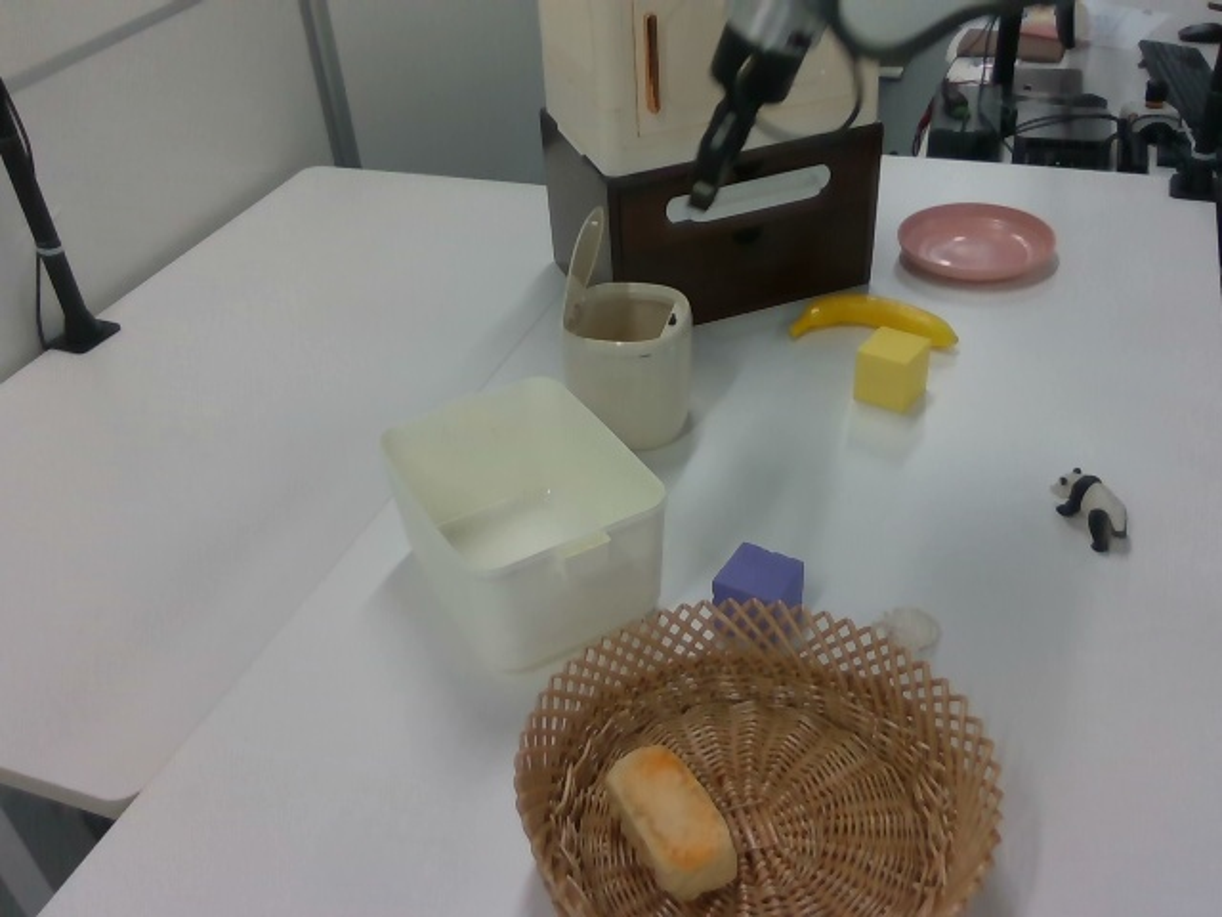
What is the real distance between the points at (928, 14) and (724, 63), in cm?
22.0
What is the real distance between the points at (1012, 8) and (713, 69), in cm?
28.1
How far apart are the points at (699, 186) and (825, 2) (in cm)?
25.3
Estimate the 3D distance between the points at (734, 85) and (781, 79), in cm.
4.1
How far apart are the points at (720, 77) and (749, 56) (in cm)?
3.4
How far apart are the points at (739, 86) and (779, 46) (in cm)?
4.7
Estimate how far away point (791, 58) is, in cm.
99.1
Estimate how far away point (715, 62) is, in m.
1.017
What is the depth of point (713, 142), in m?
1.015
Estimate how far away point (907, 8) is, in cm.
82.5
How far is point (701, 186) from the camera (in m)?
1.090
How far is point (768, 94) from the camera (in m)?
1.007
